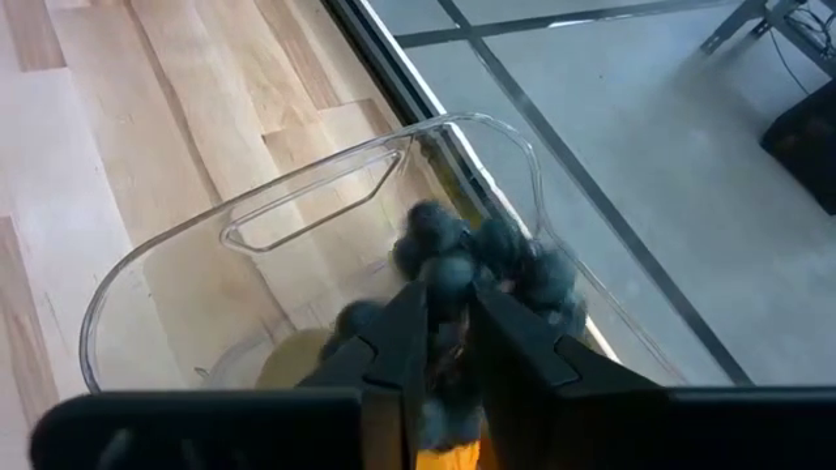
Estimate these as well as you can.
With respect to the fingers, the fruit bin @ <248, 276> is located on the left.
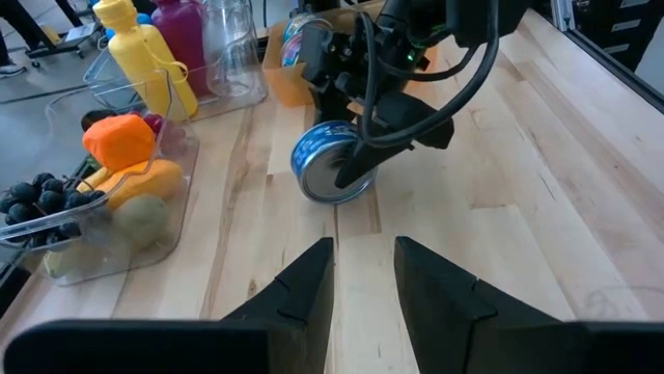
With respect to the fingers, the fruit bin @ <128, 239> is located on the left.
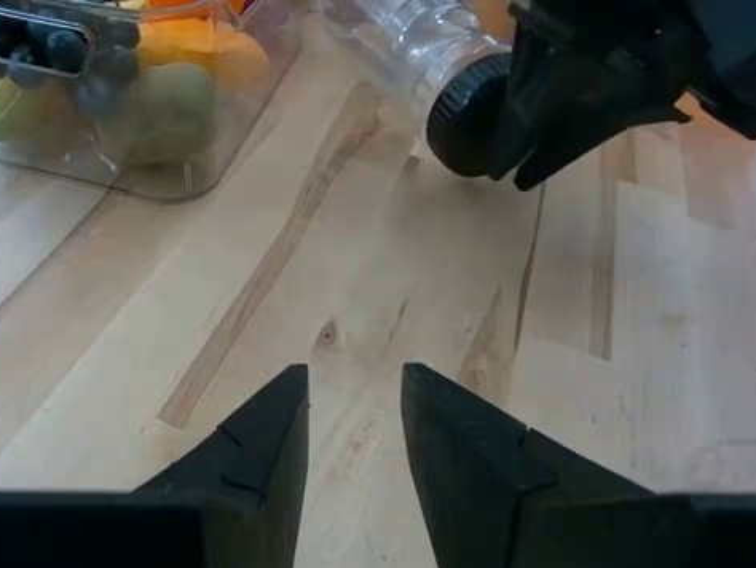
With respect to the fingers, the fruit bin @ <110, 93> is located on the left.
